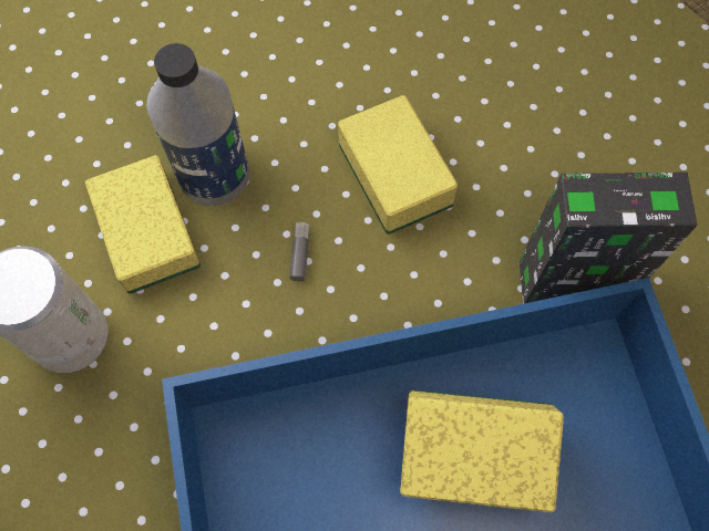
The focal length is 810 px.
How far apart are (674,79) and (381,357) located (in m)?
0.410

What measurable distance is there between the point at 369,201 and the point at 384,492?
0.257 metres

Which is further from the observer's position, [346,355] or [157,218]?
[157,218]

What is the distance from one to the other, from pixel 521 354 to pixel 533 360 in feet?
0.036

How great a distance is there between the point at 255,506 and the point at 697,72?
0.580 meters

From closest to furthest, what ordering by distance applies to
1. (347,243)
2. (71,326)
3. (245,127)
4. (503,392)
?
(71,326) < (503,392) < (347,243) < (245,127)

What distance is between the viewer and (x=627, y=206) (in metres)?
0.555

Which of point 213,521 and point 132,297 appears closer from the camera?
point 213,521

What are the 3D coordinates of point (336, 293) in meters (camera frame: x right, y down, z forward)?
(-0.016, 0.025, 0.705)

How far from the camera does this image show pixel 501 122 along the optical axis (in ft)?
2.526

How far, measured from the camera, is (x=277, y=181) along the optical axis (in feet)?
2.451

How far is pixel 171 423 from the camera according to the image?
588 millimetres

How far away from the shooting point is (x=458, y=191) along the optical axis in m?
0.742

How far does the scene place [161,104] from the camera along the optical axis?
24.31 inches

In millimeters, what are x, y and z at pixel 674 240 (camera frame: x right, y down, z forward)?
(226, -18, 573)

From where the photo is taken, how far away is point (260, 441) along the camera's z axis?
0.653 meters

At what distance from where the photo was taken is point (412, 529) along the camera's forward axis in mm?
627
